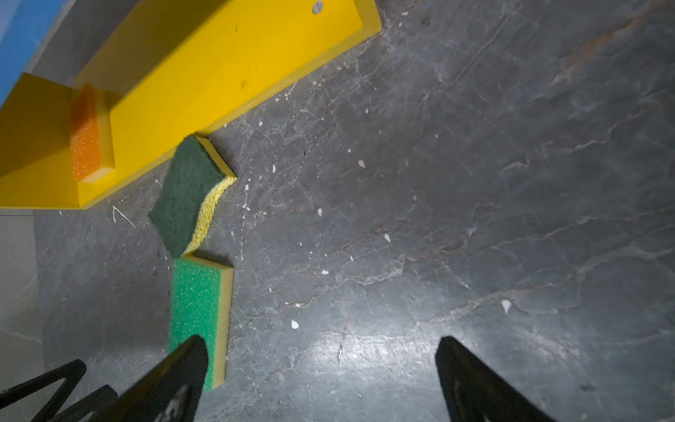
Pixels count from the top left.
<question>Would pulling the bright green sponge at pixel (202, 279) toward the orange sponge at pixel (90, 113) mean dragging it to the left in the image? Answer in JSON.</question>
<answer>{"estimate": "yes"}</answer>
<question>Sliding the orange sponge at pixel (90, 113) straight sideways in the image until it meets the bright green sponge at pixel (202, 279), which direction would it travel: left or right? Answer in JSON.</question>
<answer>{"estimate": "right"}</answer>
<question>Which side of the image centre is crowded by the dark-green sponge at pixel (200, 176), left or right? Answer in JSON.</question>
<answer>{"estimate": "left"}</answer>
